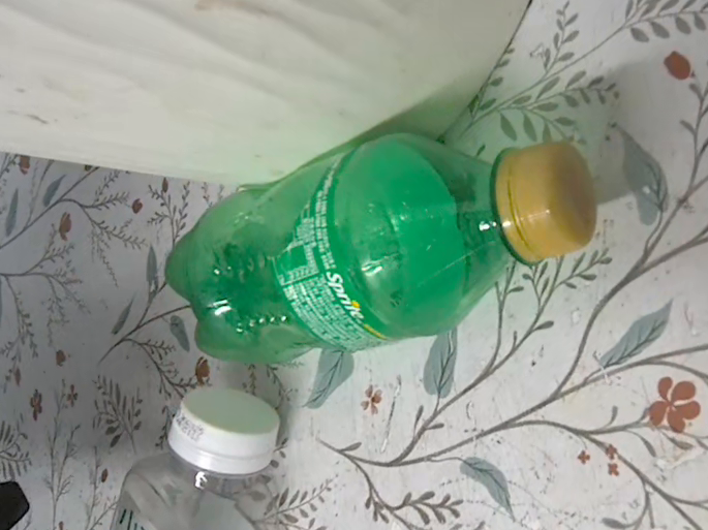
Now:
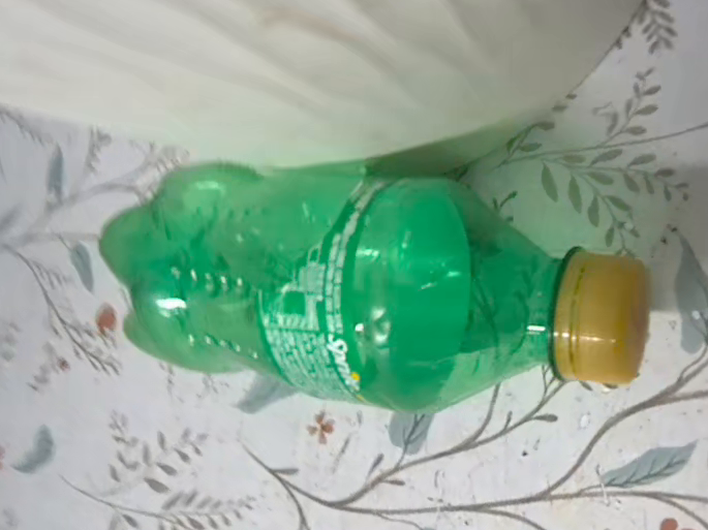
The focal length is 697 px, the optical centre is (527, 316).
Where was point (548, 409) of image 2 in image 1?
[544, 317]
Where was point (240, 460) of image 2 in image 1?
[315, 450]
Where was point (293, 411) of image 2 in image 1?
[348, 394]
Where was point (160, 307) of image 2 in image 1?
[215, 312]
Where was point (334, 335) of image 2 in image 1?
[330, 271]
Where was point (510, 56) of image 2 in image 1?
[427, 13]
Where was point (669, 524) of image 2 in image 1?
[665, 383]
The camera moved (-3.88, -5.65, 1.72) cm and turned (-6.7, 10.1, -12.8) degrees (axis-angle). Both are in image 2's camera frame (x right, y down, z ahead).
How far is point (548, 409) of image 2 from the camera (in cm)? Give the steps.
Same point in image 1: (544, 317)
Lens distortion: small
Without the rotation = (544, 317) rotated by (6.7, -10.1, 12.8) degrees = (429, 225)
Parallax in y = 225 - 409 = -184 px
Pixels from centre = 225 - 316 = -91 px
Depth = (focal length × move down - pixels from centre × move ahead) / parallax = (697 × (-5.65) - (-91) × 1.72) / (-184) = (-3938.05 - (-156.52)) / (-184) = -3781.53 / (-184) = 20.6 cm
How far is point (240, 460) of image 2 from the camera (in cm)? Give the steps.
Same point in image 1: (315, 450)
Lens distortion: small, but non-square pixels can throw off triangulation
Depth ≈ 25.7 cm
